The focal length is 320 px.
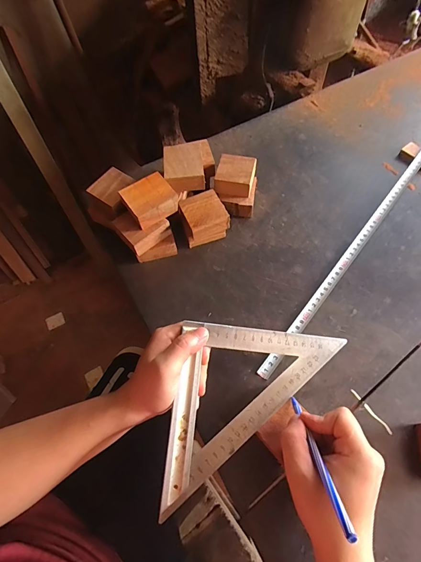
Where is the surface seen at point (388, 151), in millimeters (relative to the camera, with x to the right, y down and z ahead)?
(308, -224, 555)

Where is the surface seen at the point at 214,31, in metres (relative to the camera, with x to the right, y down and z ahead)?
(0.009, -0.531, 0.682)

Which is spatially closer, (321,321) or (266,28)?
(321,321)

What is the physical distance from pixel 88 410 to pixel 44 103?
120.4 centimetres

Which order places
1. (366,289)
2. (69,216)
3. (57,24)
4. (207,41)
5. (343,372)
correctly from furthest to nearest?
(69,216), (57,24), (207,41), (366,289), (343,372)

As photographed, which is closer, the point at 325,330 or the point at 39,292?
the point at 325,330

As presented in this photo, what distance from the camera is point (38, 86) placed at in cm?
107.7

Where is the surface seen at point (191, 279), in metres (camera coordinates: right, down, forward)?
(-0.027, -0.002, 0.451)

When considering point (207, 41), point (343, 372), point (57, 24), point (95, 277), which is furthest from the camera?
point (95, 277)

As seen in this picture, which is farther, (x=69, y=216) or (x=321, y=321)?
(x=69, y=216)

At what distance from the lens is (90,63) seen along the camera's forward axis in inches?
44.48

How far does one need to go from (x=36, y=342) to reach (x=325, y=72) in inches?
56.19

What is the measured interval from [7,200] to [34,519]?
1.170 meters

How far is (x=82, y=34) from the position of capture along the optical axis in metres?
1.067

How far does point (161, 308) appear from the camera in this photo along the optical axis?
1.415 ft

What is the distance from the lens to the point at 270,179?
1.763 feet

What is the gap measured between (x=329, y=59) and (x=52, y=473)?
958 mm

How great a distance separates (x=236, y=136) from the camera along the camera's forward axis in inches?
23.10

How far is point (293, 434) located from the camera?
29.4 cm

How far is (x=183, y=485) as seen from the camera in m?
0.313

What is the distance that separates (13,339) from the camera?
1.388m

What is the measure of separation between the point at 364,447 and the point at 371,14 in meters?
2.044

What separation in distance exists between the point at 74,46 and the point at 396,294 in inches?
48.94
